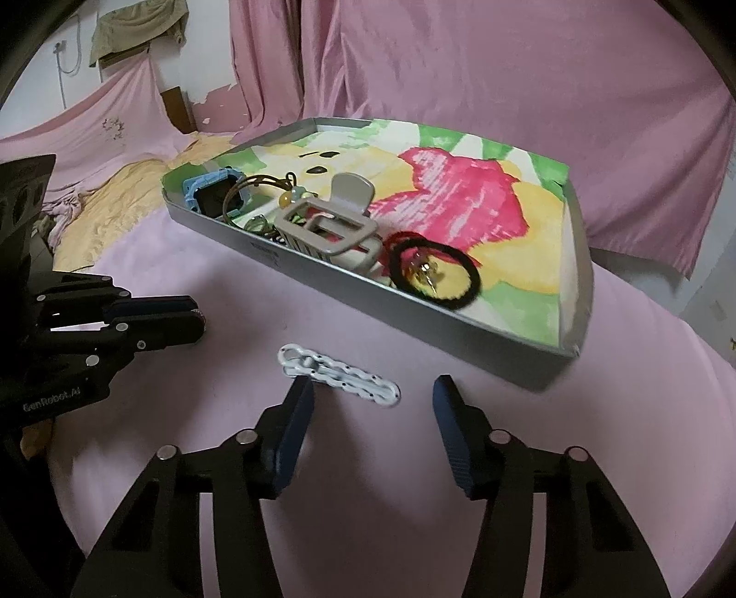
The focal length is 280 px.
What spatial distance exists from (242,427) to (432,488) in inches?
3.43

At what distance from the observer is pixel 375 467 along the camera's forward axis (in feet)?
0.339

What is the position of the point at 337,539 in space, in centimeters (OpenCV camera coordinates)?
(-1.3, 9.0, 8.3)

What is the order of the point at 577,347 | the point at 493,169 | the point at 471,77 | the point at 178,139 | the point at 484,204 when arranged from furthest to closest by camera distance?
the point at 178,139, the point at 471,77, the point at 493,169, the point at 484,204, the point at 577,347

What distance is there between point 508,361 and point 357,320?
78 millimetres

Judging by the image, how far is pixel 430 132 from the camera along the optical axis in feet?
0.903

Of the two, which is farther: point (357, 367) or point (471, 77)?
point (471, 77)

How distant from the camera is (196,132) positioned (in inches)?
61.21

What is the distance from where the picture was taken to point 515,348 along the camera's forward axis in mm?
102

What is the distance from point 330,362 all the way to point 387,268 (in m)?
0.066

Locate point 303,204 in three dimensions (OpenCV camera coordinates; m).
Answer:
(-0.042, -0.066, 0.165)

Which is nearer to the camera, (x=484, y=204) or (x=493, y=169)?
(x=484, y=204)

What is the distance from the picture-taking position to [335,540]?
3.28 inches

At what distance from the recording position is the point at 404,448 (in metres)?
0.108

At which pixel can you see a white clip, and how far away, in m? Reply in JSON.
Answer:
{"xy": [338, 375], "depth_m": 0.127}

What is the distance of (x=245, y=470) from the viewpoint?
0.063 metres

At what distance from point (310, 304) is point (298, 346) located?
0.095 feet

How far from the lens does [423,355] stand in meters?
0.135
